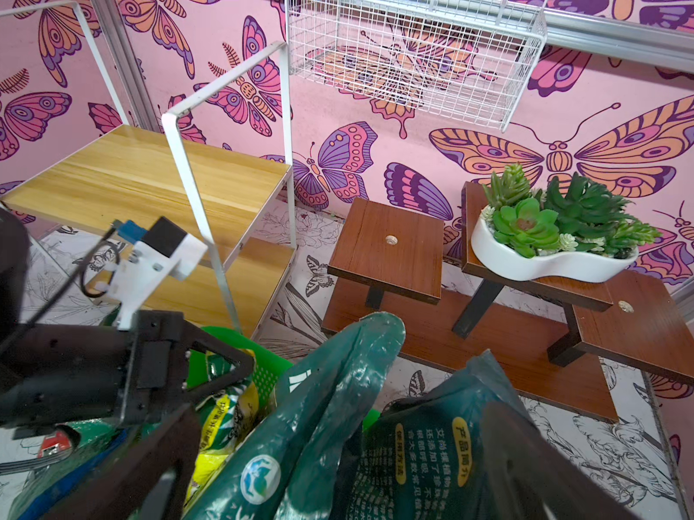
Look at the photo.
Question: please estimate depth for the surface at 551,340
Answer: Looks like 53.0 cm.

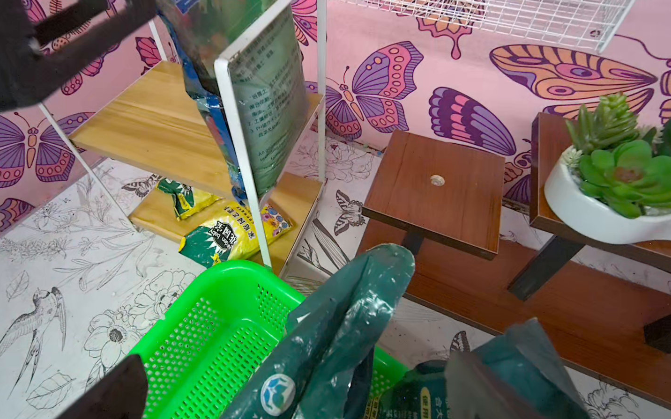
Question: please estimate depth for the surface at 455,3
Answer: Looks like 47.0 cm.

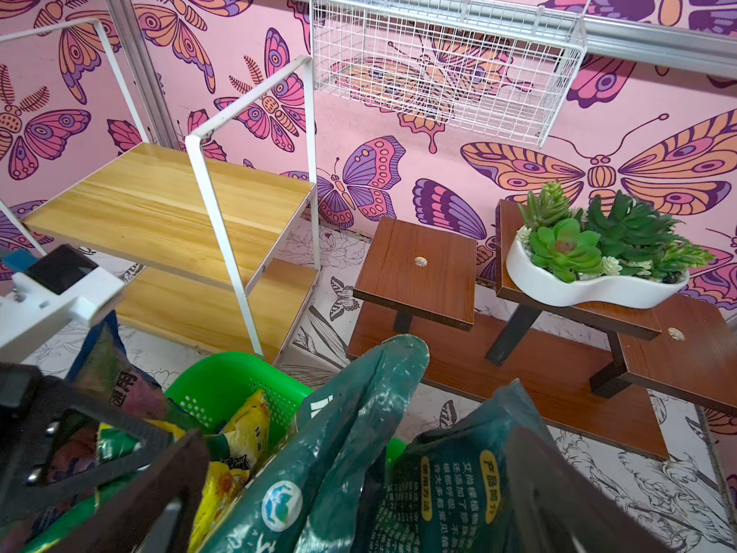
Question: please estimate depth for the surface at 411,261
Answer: Looks like 42.8 cm.

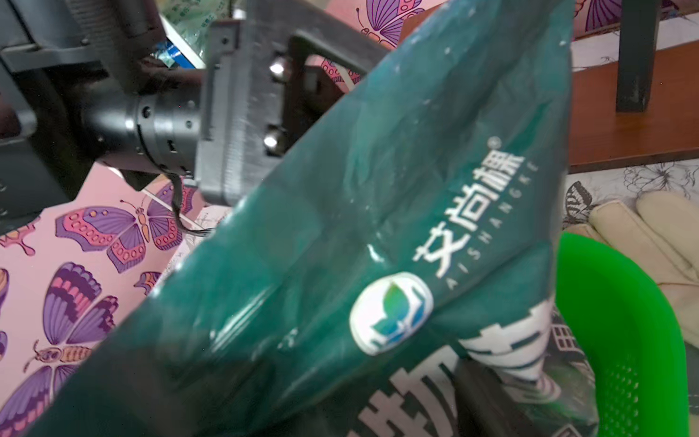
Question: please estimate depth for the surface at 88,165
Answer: Looks like 16.1 cm.

